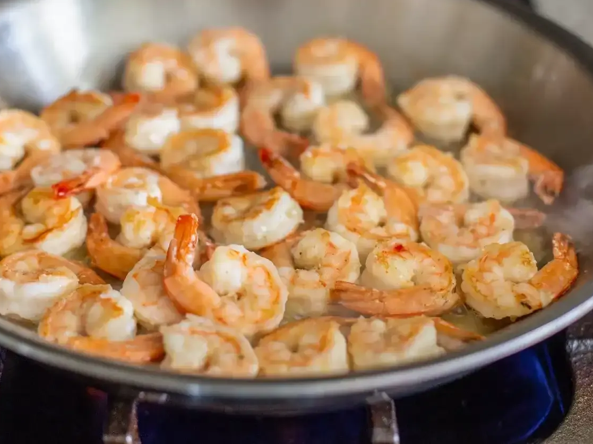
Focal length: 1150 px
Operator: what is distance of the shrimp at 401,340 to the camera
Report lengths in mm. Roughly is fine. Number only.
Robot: 421
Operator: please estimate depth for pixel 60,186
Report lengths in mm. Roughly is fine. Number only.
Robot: 505
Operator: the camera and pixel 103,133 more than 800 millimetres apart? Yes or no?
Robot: no
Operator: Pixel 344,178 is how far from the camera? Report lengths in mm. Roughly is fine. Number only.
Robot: 529
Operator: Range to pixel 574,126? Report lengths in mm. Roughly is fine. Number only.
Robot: 539
